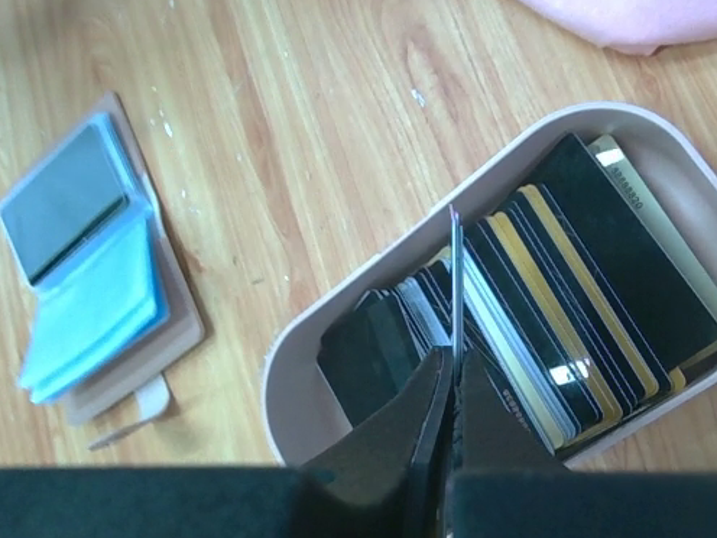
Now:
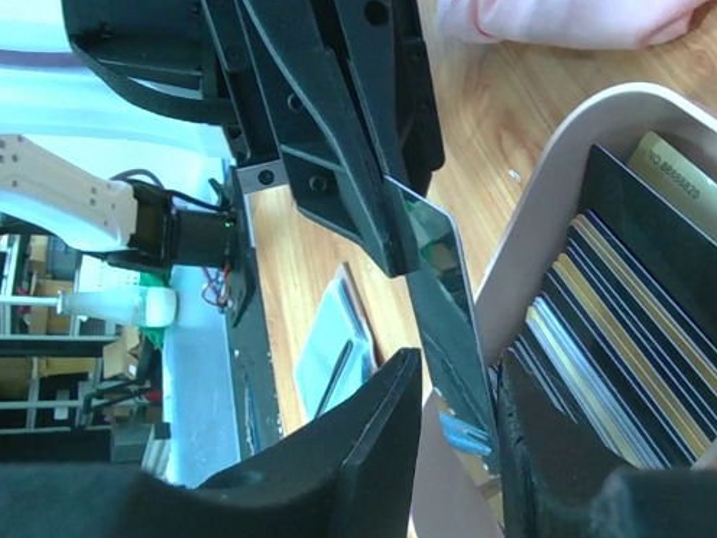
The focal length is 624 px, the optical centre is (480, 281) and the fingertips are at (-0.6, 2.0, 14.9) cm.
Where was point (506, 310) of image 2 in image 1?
[419, 243]
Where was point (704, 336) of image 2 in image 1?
[634, 325]
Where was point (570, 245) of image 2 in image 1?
[512, 207]
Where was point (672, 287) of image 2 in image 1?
[614, 278]
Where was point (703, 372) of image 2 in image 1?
[628, 353]
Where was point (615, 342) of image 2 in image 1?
[543, 305]
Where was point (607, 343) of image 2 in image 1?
[534, 303]
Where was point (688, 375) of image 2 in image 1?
[613, 352]
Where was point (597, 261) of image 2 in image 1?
[541, 231]
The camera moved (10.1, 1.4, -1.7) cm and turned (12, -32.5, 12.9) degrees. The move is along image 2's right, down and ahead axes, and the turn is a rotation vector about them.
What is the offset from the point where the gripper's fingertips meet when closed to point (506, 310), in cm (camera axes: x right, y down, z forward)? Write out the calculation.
Match in image 1: (419, 243)
Lens distortion: small
Without the rotation = (419, 243) rotated by (-12, 32.5, -12.9) degrees = (804, 352)
Shift in x = 804 - 506 = 298 px
Pixels from centre = 804 - 480 = 324 px
Depth = (focal length * move right - pixels from centre * move ahead) / shift = (624 * 10.1 - 324 * (-1.7)) / 298 = (6302.4 - (-550.8)) / 298 = 6853.2 / 298 = 23.0 cm
Right of the camera = (x - centre x) * depth / focal length = (506 - 480) * 23.0 / 624 = 1.0 cm
Down from the camera = (y - centre y) * depth / focal length = (310 - 281) * 23.0 / 624 = 1.1 cm
From the fingertips = (right, down, depth) - fingertips = (1.0, 1.1, 23.0) - (-0.6, 2.0, 14.9) = (1.6, -0.9, 8.1) cm
Between the fingers? no
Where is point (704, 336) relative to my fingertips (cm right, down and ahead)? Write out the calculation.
Match in image 1: (634, 325)
Lens distortion: small
Without the rotation = (634, 325) rotated by (-12, 32.5, -12.9) degrees = (1181, 405)
Shift in x = 1181 - 704 = 477 px
Pixels from centre = 1181 - 480 = 701 px
Depth = (focal length * move right - pixels from centre * move ahead) / shift = (624 * 10.1 - 701 * (-1.7)) / 477 = (6302.4 - (-1191.7)) / 477 = 7494.1 / 477 = 15.7 cm
Right of the camera = (x - centre x) * depth / focal length = (704 - 480) * 15.7 / 624 = 5.6 cm
Down from the camera = (y - centre y) * depth / focal length = (336 - 281) * 15.7 / 624 = 1.4 cm
From the fingertips = (right, down, depth) - fingertips = (5.6, 1.4, 15.7) - (-0.6, 2.0, 14.9) = (6.2, -0.6, 0.8) cm
Between the fingers? no
